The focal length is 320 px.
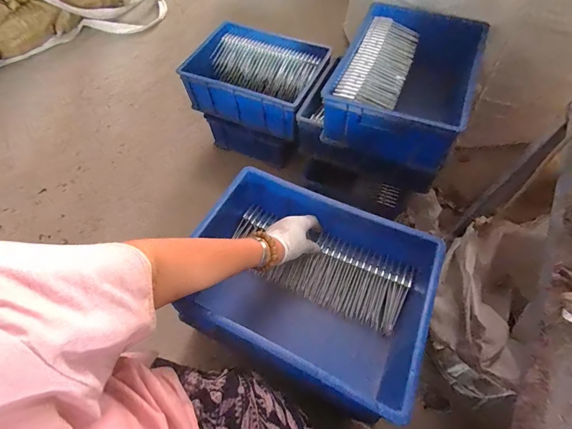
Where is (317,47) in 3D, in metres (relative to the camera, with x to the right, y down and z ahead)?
(0.101, -0.538, 1.015)

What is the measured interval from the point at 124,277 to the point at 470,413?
81.2 cm

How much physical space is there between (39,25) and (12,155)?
26.94 inches

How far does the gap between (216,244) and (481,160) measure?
40.25 inches

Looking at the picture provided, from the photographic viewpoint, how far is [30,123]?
4.095 feet

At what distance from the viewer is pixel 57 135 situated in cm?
122.1

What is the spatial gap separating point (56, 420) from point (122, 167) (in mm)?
1126

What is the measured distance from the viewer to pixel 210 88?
95.0cm

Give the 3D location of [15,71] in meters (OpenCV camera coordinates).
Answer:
(-1.237, -0.652, 1.441)

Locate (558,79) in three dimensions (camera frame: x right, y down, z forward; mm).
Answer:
(717, -355, 829)

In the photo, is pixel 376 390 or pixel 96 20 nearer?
pixel 376 390

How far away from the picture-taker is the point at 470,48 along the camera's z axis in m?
0.854

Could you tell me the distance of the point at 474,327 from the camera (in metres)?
0.626

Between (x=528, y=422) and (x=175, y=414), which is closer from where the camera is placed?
(x=528, y=422)

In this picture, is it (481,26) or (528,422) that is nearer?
(528,422)

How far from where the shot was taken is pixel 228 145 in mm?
1153

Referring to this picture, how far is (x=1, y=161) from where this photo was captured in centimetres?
116.2

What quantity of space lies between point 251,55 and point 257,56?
2.3 centimetres

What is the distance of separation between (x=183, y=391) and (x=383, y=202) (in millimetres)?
744

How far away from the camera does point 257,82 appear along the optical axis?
109.2cm

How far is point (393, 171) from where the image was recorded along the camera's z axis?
842 mm

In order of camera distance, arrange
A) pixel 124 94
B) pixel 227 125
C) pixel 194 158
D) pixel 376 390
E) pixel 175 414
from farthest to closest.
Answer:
pixel 124 94
pixel 194 158
pixel 227 125
pixel 376 390
pixel 175 414

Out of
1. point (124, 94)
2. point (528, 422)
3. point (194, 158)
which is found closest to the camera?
point (528, 422)
